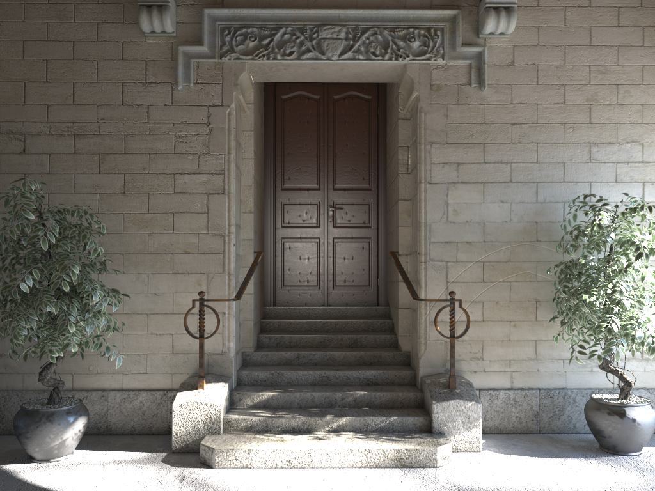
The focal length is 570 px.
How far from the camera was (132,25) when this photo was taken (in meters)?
3.87

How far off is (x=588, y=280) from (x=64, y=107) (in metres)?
3.77

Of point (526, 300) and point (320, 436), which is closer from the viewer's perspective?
point (320, 436)

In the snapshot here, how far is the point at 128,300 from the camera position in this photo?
12.6 feet

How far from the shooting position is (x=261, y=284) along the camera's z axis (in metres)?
4.80

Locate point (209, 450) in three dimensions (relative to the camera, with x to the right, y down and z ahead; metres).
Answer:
(-0.66, 1.01, 3.19)

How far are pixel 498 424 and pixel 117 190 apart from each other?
3.05 meters

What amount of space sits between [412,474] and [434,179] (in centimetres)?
193

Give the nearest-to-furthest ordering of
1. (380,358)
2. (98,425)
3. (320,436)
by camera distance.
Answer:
1. (320,436)
2. (98,425)
3. (380,358)

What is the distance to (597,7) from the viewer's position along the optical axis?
3903 mm

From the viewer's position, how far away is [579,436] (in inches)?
150

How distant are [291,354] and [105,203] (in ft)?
5.55

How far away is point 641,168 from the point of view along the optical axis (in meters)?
3.90

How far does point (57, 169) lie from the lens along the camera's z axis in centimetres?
386

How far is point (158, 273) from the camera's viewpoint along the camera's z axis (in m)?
3.86

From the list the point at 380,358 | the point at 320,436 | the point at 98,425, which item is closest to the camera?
the point at 320,436

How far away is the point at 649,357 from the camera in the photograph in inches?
153

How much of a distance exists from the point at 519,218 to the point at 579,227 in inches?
17.0

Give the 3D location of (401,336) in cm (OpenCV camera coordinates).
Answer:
(56, 49, 426)

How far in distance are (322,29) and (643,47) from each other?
221 centimetres

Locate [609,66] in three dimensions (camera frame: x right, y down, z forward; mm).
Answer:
(1944, -1413, 3901)

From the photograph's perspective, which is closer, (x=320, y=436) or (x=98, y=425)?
(x=320, y=436)
